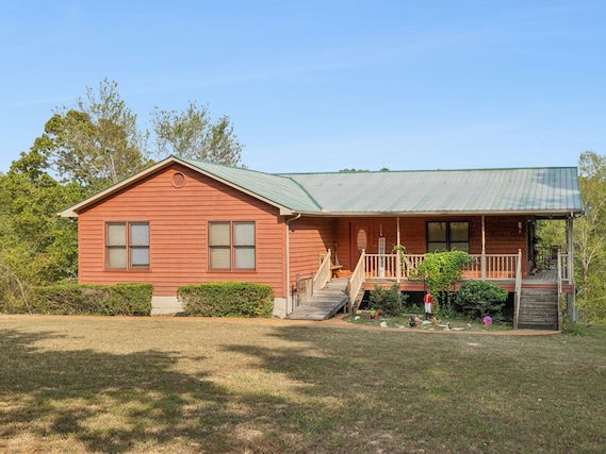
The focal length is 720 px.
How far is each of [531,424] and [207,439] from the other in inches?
160

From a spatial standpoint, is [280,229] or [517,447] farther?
[280,229]

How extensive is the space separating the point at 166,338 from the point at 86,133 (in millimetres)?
28650

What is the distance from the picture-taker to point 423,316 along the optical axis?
23.0 meters

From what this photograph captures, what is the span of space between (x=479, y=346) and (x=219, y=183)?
1105 centimetres

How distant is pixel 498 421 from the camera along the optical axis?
9228mm

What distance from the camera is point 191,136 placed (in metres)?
51.3

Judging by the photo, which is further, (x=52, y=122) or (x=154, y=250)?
(x=52, y=122)

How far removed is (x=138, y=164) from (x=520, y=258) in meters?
28.8

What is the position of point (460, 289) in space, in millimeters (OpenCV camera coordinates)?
(4977, 1984, 22769)

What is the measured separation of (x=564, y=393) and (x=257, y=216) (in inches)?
555

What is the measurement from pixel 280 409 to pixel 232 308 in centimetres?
1305

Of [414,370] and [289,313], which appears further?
[289,313]

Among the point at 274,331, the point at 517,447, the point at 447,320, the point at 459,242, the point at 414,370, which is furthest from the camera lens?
the point at 459,242

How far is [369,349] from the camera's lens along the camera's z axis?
15.3 meters

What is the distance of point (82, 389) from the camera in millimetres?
10771

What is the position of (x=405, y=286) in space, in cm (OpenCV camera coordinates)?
(350, 204, 2473)

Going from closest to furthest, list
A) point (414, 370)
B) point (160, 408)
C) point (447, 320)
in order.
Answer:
point (160, 408), point (414, 370), point (447, 320)

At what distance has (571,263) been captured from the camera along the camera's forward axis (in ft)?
76.6

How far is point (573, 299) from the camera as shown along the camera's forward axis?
23771mm

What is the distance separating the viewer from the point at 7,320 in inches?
846

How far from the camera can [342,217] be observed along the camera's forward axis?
28261 millimetres

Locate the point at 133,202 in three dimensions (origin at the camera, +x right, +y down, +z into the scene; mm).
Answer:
(-5821, -842, 24968)
